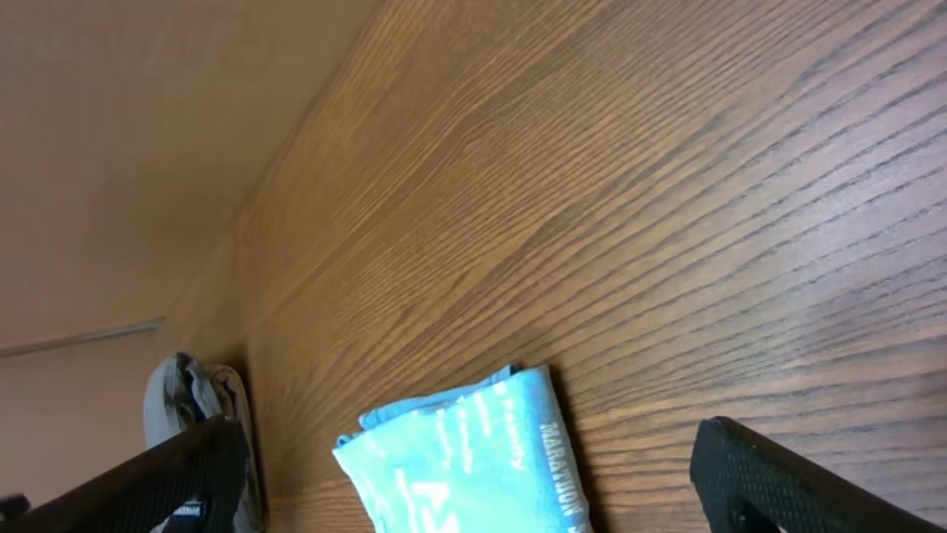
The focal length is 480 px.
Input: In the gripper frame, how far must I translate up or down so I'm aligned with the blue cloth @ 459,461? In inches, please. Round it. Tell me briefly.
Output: Move the gripper 7 inches down.
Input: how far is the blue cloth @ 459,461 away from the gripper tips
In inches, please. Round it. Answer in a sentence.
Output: The separation between the fingertips and the blue cloth @ 459,461 measures 10 inches.
